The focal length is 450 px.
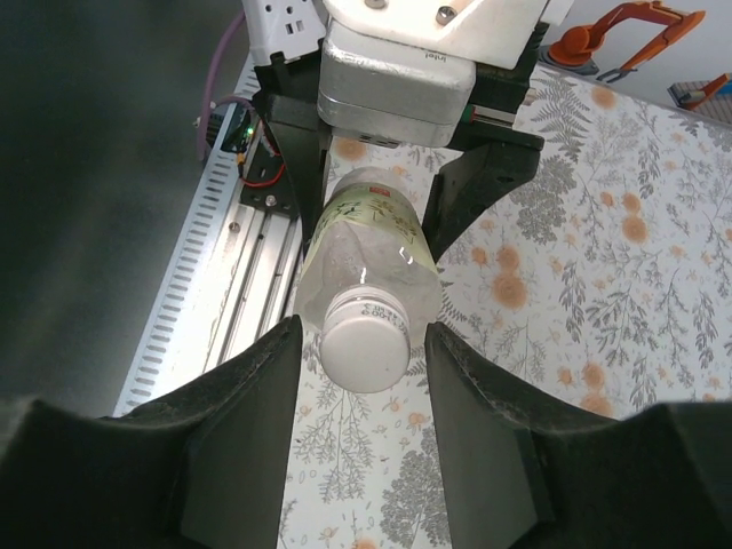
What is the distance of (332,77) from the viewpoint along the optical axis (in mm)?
121

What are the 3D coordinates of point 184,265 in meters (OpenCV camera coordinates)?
(-0.199, -0.007, 0.487)

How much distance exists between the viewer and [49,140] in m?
0.499

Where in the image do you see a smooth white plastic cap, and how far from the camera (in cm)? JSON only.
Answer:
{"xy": [364, 340], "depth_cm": 14.3}

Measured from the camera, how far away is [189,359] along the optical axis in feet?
1.505

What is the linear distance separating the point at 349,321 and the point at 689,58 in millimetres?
822

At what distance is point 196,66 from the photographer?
1.850 ft

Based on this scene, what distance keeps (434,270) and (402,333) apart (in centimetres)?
5.2

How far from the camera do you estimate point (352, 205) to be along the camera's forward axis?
20.9cm

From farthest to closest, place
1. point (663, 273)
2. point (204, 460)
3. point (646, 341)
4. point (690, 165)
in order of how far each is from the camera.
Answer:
point (690, 165), point (663, 273), point (646, 341), point (204, 460)

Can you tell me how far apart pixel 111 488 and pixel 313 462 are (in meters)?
0.441

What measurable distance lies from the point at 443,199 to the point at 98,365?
38.9cm

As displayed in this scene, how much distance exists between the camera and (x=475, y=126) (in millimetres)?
179

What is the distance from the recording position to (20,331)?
0.437 metres

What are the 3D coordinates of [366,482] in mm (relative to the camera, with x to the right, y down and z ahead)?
(-2, 213, 456)

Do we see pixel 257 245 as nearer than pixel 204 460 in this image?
No

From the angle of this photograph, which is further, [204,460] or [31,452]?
[204,460]

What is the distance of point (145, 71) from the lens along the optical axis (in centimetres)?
54.9
